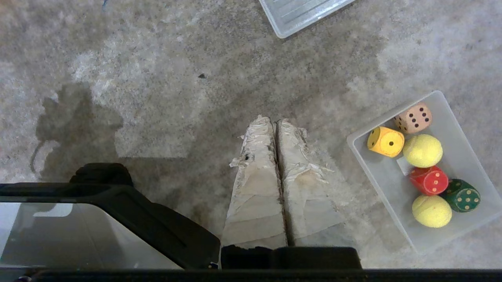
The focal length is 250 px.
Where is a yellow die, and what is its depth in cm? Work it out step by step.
Position in the image: (386, 140)
Edges: (381, 154), (390, 128)
Span in pixels = √((390 − 381)² + (154 − 128)²) = 28 px
Physical span ≈ 5.0 cm
Distance from the camera = focal length × physical span / span in pixels = 250 × 5.0 / 28 = 44.6 cm
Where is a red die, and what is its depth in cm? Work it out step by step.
Position in the image: (429, 178)
Edges: (418, 190), (440, 169)
Span in pixels = √((440 − 418)² + (190 − 169)²) = 30 px
Physical span ≈ 5.5 cm
Distance from the camera = focal length × physical span / span in pixels = 250 × 5.5 / 30 = 45.8 cm
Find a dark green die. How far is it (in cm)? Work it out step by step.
Position in the image: (461, 195)
Edges: (452, 208), (470, 185)
Span in pixels = √((470 − 452)² + (208 − 185)²) = 29 px
Physical span ≈ 5.6 cm
Distance from the camera = focal length × physical span / span in pixels = 250 × 5.6 / 29 = 48.3 cm
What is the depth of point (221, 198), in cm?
56.2
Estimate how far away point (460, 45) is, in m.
0.496
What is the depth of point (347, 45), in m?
0.505
